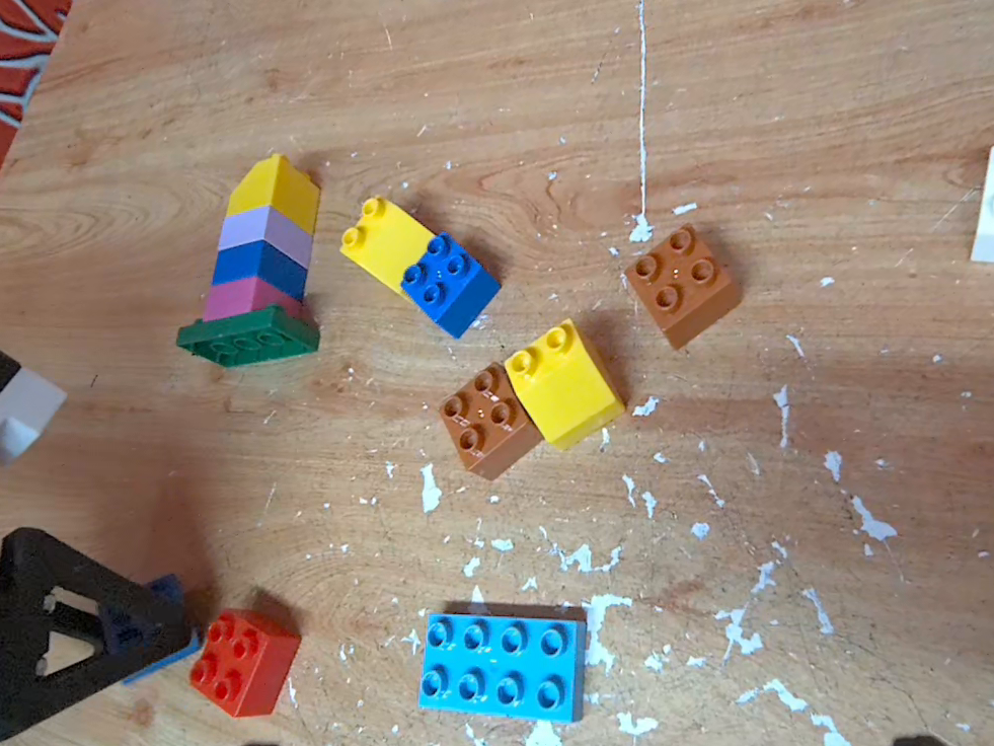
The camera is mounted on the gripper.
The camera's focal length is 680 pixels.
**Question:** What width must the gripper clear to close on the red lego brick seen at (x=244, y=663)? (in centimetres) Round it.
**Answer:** I'd put it at 4 centimetres.

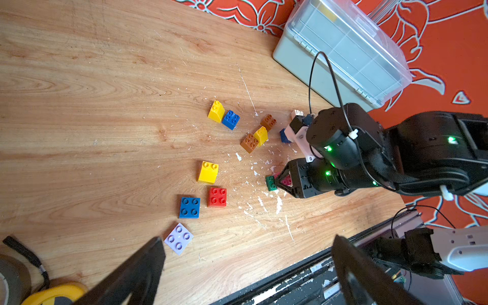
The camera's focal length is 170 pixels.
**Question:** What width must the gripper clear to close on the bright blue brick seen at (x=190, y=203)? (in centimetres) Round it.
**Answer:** I'd put it at 3 centimetres.

